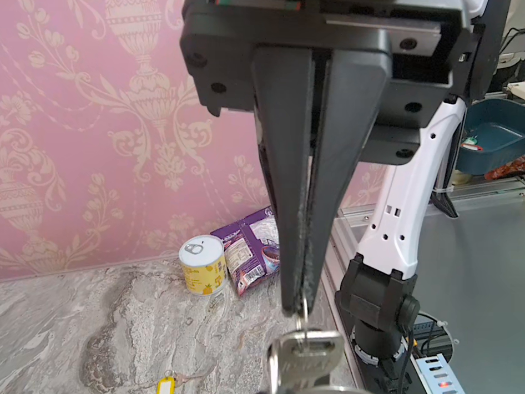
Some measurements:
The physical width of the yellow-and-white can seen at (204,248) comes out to 7 cm.
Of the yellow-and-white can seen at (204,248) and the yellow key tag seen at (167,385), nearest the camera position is the yellow key tag.
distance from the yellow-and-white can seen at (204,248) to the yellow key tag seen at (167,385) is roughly 20 cm
